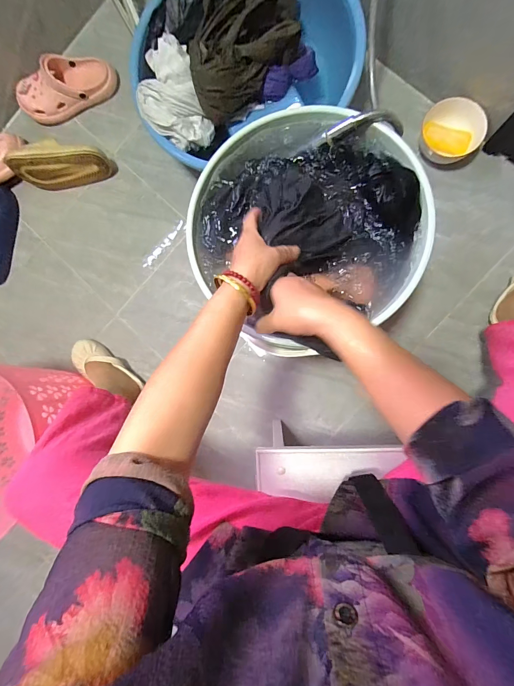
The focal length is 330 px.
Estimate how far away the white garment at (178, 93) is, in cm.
67.4
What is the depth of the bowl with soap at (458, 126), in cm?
71.9
